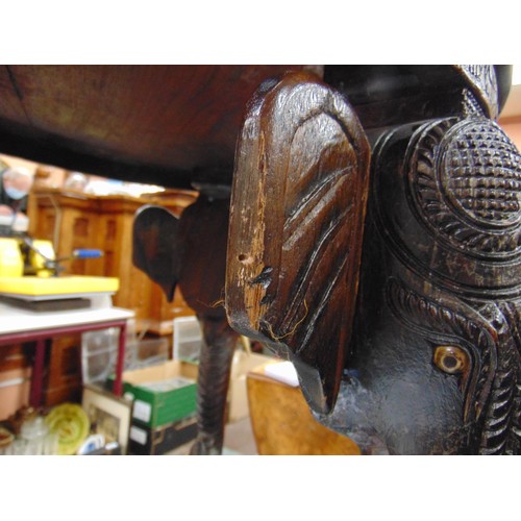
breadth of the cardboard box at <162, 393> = 40cm
